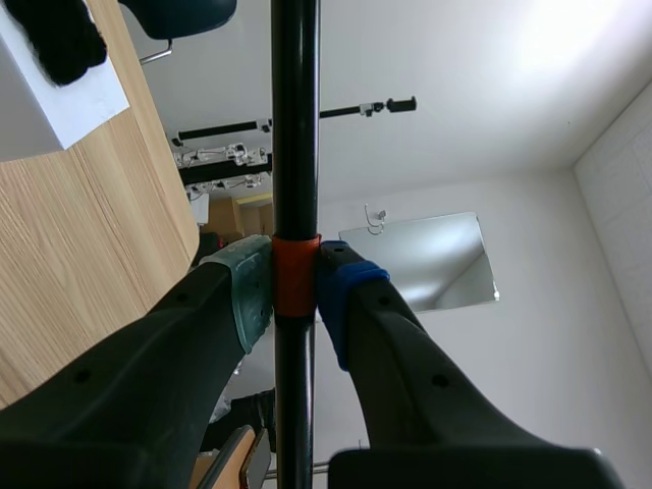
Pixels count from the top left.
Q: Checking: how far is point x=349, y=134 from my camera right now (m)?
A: It's 2.07 meters away.
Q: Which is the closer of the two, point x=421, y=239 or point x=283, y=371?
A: Point x=283, y=371 is nearer.
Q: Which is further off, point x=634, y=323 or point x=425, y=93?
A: That would be point x=634, y=323.
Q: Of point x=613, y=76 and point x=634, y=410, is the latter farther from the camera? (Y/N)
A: Y
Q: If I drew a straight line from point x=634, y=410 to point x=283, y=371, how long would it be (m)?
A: Roughly 2.83 meters in a straight line.
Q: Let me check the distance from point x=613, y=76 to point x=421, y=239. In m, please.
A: My estimate is 1.30 meters.
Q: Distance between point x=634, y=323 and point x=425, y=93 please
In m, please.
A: I get 1.80 meters.
